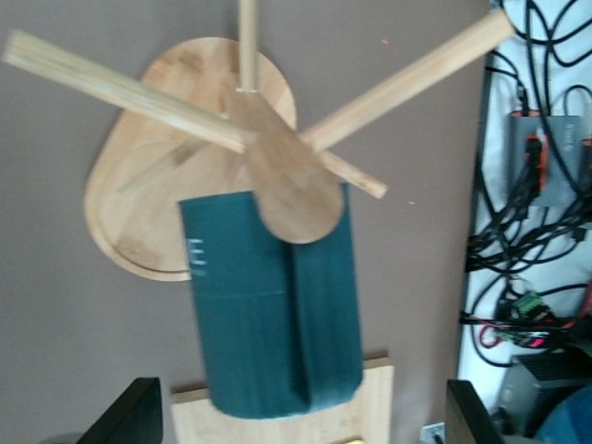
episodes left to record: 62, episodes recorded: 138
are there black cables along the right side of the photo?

yes, there's a tangle of black cables on the right.

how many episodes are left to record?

there are 62 episodes left to record.

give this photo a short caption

wooden utensils in a teal holder

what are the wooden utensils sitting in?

they're in the teal container.

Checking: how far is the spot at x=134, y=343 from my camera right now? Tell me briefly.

Roughly 47.7 cm.

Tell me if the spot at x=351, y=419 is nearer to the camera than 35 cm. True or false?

false

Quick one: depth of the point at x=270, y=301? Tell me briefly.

Maybe 18.7 cm.

